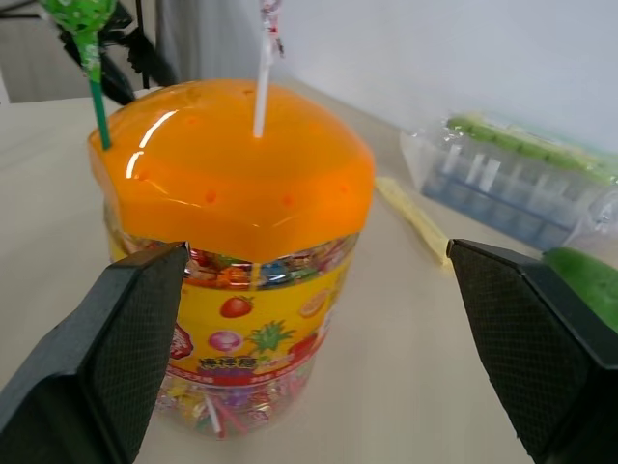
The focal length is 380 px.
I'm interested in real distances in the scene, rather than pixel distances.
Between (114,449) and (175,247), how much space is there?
0.046 metres

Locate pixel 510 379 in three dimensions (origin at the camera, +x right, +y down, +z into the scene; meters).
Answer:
(0.041, 0.030, 0.074)

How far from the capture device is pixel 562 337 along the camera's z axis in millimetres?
61

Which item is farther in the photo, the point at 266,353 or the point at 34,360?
the point at 266,353

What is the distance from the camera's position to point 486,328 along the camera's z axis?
84 millimetres

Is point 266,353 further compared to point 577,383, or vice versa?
point 266,353

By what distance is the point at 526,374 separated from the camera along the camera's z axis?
0.227 ft

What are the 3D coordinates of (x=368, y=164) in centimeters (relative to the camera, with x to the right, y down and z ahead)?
(2.9, -2.9, 16.9)

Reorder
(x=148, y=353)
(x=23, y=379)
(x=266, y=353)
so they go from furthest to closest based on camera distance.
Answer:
1. (x=266, y=353)
2. (x=148, y=353)
3. (x=23, y=379)

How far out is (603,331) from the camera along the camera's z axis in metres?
0.061

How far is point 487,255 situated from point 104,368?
78 millimetres

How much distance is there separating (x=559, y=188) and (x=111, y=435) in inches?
24.03

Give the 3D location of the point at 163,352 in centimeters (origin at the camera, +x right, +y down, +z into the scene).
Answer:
(-3.1, 2.7, 8.3)

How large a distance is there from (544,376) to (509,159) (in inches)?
21.75

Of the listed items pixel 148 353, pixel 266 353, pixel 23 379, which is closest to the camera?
pixel 23 379

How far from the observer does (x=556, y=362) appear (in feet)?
0.204

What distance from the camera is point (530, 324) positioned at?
0.224 ft

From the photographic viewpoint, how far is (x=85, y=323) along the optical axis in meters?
0.061

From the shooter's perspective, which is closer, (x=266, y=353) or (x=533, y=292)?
(x=533, y=292)

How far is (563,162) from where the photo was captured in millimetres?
514

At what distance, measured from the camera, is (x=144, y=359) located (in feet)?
0.236

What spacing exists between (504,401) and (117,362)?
0.242ft
